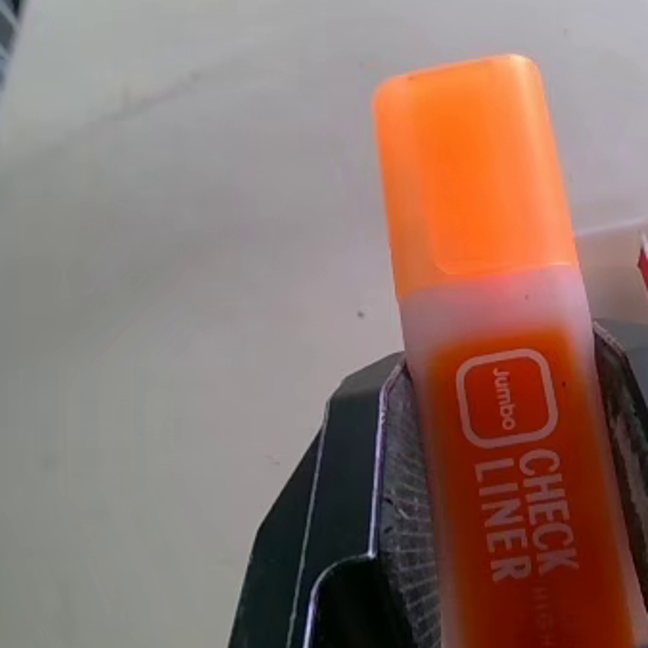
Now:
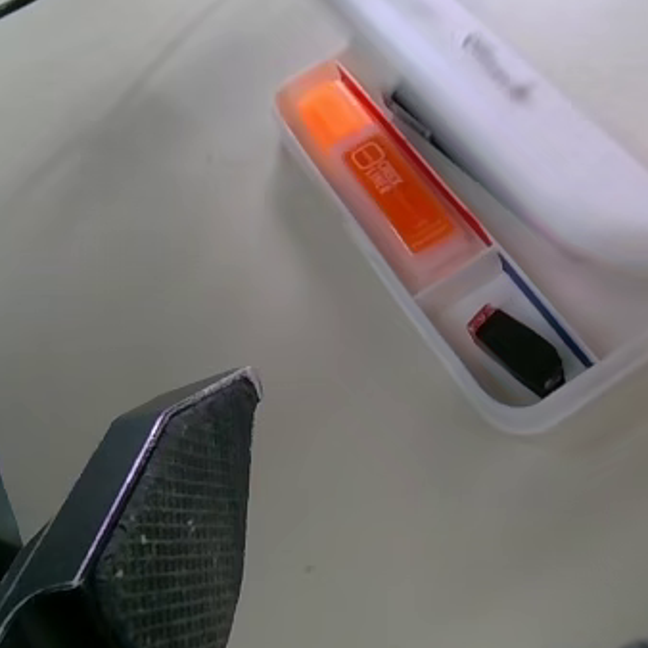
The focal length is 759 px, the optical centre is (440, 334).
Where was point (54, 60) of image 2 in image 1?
[227, 71]
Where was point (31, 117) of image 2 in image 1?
[159, 151]
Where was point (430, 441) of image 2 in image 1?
out of view
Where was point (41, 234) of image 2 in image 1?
[78, 362]
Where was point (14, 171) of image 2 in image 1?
[97, 231]
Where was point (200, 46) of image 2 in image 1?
hidden
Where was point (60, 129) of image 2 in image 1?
[184, 187]
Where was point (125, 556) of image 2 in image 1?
on the gripper
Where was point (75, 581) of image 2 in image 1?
on the gripper
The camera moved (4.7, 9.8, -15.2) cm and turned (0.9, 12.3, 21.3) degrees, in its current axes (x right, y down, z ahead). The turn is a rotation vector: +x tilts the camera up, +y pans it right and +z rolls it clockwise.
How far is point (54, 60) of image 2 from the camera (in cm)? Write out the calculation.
Match in image 1: (227, 71)
Lens distortion: small
Without the rotation = (227, 71) rotated by (-0.9, -12.3, -21.3) degrees = (-49, 194)
Disparity in y = 194 - 60 = 134 px
Pixels from centre = 194 - 334 = -140 px
Depth = (focal length · move down - pixels from centre · move ahead) / disparity = (759 · 9.8 - (-140) · (-15.2)) / 134 = (7438.2 - 2128) / 134 = 5310.2 / 134 = 39.6 cm
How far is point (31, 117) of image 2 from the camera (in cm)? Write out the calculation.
Match in image 1: (159, 151)
Lens distortion: small
Without the rotation = (159, 151) rotated by (-0.9, -12.3, -21.3) degrees = (-95, 302)
Disparity in y = 302 - 117 = 185 px
Pixels from centre = 302 - 334 = -32 px
Depth = (focal length · move down - pixels from centre · move ahead) / disparity = (759 · 9.8 - (-32) · (-15.2)) / 185 = (7438.2 - 486.4) / 185 = 6951.8 / 185 = 37.6 cm
